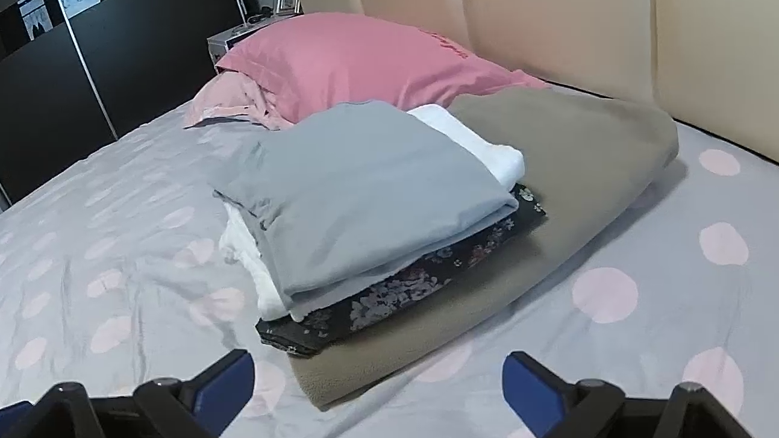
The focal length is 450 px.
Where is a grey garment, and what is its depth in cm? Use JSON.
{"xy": [370, 199], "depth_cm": 38.5}
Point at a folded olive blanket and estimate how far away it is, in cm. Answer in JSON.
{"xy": [569, 157], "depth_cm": 47.6}
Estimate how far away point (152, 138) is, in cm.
121.9
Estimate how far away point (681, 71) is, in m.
0.568
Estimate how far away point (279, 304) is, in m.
0.359
